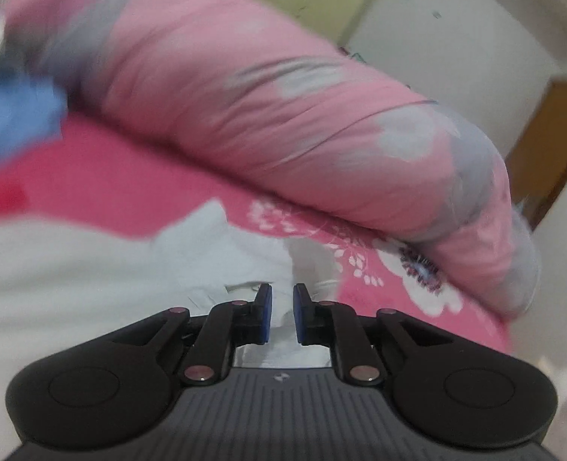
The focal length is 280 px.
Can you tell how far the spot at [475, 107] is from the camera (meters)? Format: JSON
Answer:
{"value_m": 1.557}
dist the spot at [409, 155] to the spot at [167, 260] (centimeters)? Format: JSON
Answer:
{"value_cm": 30.5}
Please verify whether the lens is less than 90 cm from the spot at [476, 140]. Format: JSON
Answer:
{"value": true}
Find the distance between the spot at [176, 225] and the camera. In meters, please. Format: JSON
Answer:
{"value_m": 0.226}
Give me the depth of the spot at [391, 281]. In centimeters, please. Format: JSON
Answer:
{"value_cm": 36.8}
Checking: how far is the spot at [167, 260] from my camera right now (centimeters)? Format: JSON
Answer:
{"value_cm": 20.4}
